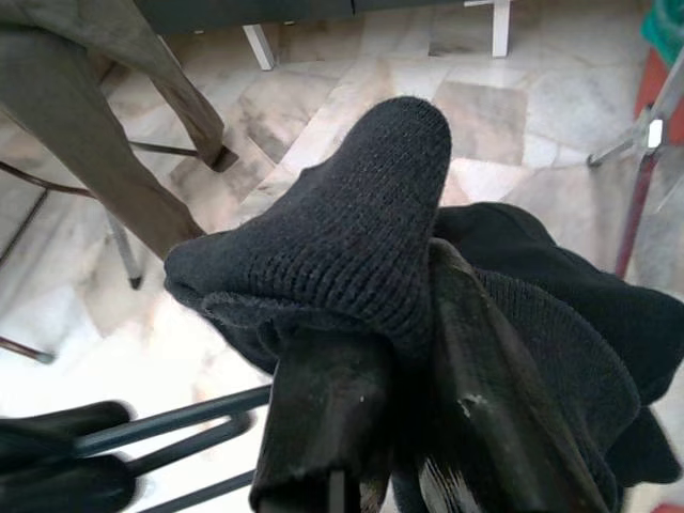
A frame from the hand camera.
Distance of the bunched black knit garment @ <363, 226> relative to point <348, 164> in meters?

0.015 metres

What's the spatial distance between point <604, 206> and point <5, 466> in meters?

1.044 metres

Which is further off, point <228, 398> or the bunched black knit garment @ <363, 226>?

Point <228, 398>

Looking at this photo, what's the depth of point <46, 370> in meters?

1.084 metres

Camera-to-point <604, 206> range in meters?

0.924 metres

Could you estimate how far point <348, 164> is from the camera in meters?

0.071 metres

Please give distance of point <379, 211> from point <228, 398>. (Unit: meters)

0.118 metres

